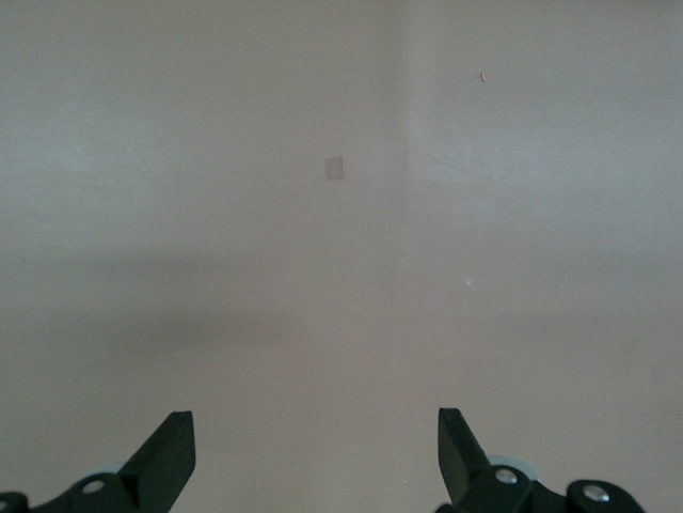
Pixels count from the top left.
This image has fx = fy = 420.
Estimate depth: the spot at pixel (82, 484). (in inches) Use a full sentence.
From where the picture was taken, the spot at pixel (82, 484) is about 4.1 in away.

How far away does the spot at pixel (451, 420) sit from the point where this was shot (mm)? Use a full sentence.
The camera sees the spot at pixel (451, 420) at a depth of 146 mm.

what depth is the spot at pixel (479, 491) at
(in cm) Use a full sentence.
The spot at pixel (479, 491) lies at roughly 10.2 cm from the camera.

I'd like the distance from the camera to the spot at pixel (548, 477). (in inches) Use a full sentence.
Measured from the camera, the spot at pixel (548, 477) is 25.0 in away.

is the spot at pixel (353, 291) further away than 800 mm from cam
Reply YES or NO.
NO

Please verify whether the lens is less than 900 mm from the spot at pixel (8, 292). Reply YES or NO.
YES

